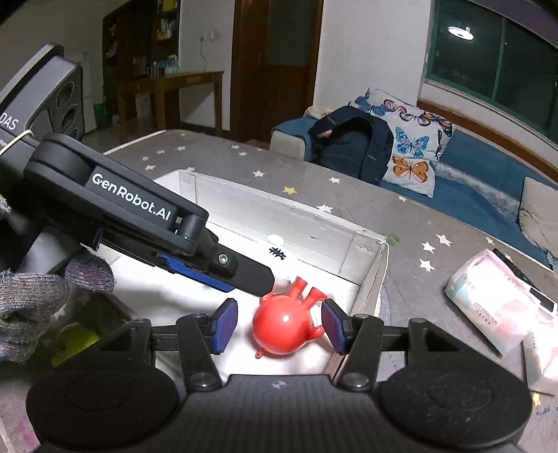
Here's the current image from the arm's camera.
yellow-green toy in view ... yes
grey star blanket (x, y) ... [419, 216]
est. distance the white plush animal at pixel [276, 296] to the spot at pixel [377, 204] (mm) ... not visible
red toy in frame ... yes
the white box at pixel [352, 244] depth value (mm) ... 262
